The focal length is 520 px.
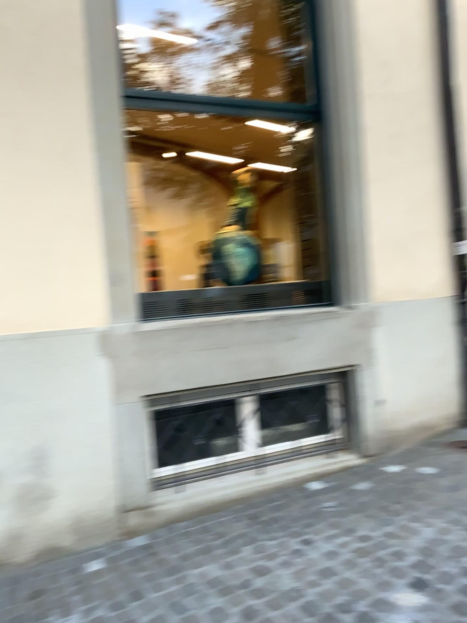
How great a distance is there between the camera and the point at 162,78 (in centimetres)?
309

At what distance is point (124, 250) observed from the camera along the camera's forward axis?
289 cm

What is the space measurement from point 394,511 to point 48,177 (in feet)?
8.36

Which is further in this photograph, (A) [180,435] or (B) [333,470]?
(B) [333,470]

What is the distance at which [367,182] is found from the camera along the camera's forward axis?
135 inches

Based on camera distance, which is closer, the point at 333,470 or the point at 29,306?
the point at 29,306

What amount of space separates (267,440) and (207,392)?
0.60m

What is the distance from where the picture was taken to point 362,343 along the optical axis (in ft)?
11.2

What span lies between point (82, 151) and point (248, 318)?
1332 millimetres

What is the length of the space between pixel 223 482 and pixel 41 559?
1.07 meters

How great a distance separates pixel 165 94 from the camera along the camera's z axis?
10.1ft

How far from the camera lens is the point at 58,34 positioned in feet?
9.06

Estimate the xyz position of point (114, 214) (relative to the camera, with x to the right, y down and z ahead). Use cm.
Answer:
(-65, -50, 286)

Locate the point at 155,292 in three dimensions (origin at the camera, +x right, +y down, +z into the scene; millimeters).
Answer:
(-447, -74, 3027)

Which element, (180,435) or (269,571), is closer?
(269,571)

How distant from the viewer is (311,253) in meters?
3.81

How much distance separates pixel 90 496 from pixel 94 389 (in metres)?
0.57

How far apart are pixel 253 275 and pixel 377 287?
0.84m

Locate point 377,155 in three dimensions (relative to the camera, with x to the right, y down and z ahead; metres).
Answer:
(0.96, -0.99, 3.46)

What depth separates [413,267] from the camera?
359 cm

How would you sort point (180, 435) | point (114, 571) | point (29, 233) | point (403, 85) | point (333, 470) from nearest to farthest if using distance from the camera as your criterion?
1. point (114, 571)
2. point (29, 233)
3. point (180, 435)
4. point (333, 470)
5. point (403, 85)

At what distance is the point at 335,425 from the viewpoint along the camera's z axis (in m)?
3.48

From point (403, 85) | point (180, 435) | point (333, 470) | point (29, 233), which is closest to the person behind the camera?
point (29, 233)
